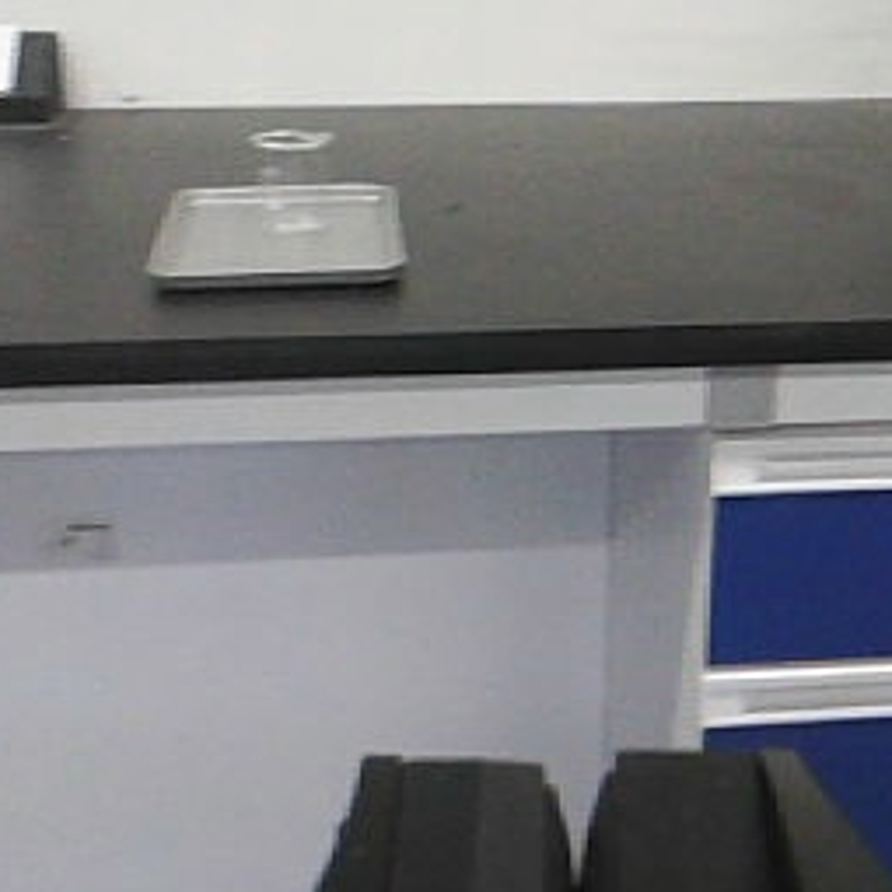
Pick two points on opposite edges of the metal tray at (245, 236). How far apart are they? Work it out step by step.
Real span ≈ 15.1 cm
Edge pixels: (154, 239), (399, 232)
Apparent span = √((399 − 154)² + (239 − 232)²) = 245 px
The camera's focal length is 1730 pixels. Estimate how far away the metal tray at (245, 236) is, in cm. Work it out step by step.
Depth = focal length × real span / apparent span = 1730 × 15.1 / 245 = 106.6 cm
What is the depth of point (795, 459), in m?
0.997
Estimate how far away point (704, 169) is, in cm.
133.0
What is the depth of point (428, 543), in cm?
137.5
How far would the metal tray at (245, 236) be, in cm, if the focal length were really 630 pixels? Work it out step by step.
Depth = focal length × real span / apparent span = 630 × 15.1 / 245 = 38.8 cm
